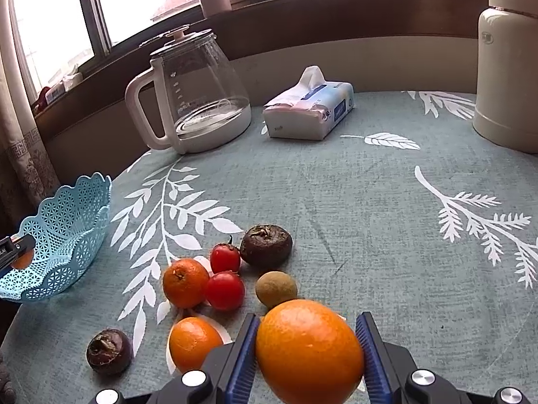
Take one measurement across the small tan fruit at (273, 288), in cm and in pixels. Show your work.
Physical size ≈ 3.0 cm
Edge pixels: (256, 296), (295, 280)
Size in the image = √((295 - 256)² + (296 - 280)²) = 42 px
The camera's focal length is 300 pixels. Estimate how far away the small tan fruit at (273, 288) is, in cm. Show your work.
Distance from the camera = focal length × physical size / size in the image = 300 × 3.0 / 42 = 21.4 cm
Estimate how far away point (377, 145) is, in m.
0.351
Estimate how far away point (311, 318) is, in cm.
9.6
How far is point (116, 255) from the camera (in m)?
0.298
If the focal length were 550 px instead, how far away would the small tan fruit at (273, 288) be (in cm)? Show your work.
Distance from the camera = focal length × physical size / size in the image = 550 × 3.0 / 42 = 39.3 cm
